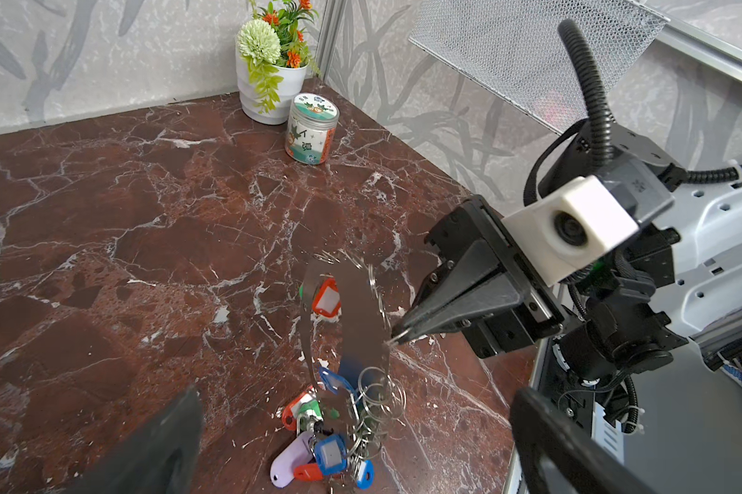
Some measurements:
Q1. Can you tell whether the small jar is broader than 10 cm?
1) No 2) Yes
A1. 1

Q2. How far off is the small jar from whoever took this picture?
1) 52.0 cm 2) 136.4 cm 3) 84.2 cm
A2. 1

Q3. how far apart the small jar located at 313,116 and the grey leaf-patterned wallpaper located at 65,35
1) 89.0 cm 2) 35.1 cm 3) 55.9 cm 4) 141.7 cm
A3. 2

